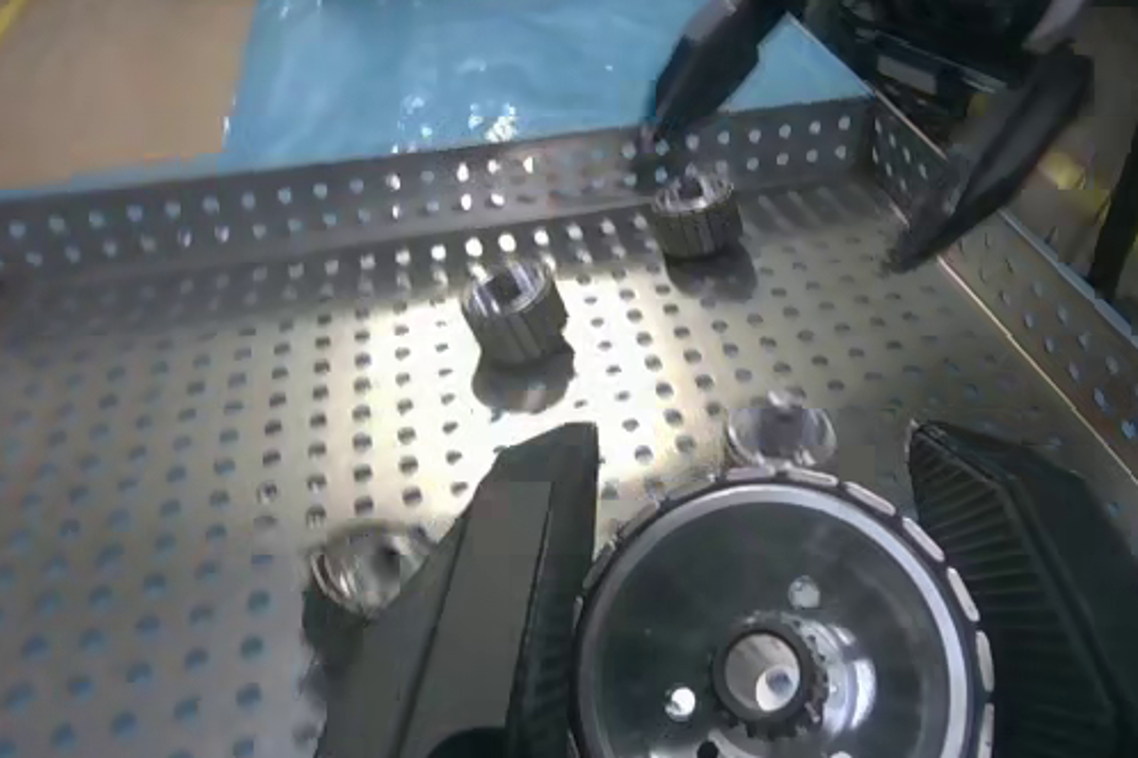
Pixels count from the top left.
1. Would a 0.06 meters slot accommodate the silver roller near (515, 313) widthwise? True or false?
true
2. Quick one: depth of the silver roller near (515, 313)? Use m. Roughly is fine. Just the number.
0.31
